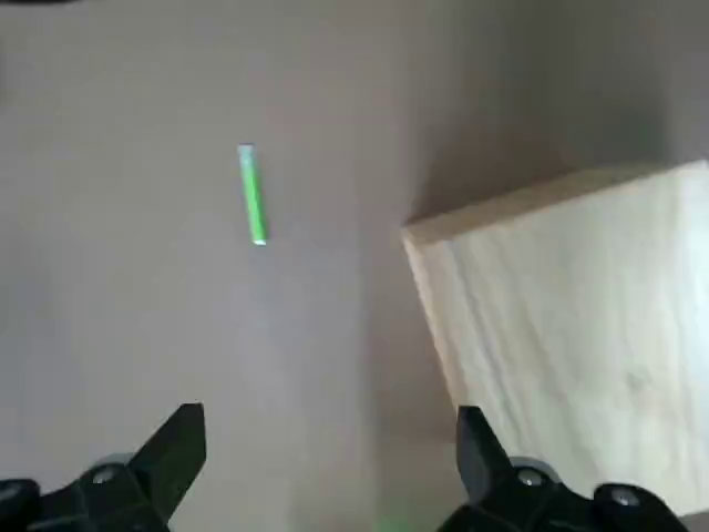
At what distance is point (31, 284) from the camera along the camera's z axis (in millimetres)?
607

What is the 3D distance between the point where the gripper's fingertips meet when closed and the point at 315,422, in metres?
0.519

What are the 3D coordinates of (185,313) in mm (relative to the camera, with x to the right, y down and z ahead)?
(-244, 58, 612)

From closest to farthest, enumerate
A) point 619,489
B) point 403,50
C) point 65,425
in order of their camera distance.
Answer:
1. point 619,489
2. point 403,50
3. point 65,425

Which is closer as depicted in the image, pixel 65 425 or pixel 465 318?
pixel 465 318

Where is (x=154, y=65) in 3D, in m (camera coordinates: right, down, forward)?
(-0.261, -0.267, 0.551)

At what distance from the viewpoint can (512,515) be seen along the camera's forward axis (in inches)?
3.22

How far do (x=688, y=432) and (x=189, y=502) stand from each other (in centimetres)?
67.4

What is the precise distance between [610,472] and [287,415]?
417 mm

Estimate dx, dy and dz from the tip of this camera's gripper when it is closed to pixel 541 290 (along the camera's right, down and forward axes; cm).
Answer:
(17.9, -3.3, 24.1)

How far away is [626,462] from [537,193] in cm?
29.7

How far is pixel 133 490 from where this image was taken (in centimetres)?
9.2

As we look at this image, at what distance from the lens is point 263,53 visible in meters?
0.546

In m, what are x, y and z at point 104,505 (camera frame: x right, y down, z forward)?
(-0.050, 0.047, 0.085)

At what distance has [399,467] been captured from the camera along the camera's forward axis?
65.5 centimetres

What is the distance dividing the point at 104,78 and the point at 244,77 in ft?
0.601

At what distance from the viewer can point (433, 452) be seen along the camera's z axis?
2.136 feet

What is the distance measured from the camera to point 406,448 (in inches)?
25.57

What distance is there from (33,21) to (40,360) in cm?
46.0

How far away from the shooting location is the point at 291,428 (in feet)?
2.113

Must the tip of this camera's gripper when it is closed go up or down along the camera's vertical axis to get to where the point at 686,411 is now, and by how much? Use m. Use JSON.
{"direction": "down", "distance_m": 0.090}

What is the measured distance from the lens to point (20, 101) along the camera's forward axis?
0.561 m

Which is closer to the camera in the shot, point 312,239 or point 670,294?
point 670,294

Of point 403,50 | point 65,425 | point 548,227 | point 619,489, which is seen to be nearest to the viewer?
point 619,489

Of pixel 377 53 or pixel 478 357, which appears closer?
pixel 478 357

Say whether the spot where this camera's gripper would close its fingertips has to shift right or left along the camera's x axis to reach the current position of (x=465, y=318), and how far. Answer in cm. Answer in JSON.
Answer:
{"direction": "right", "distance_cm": 11.0}

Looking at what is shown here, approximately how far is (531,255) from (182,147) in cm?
45.6
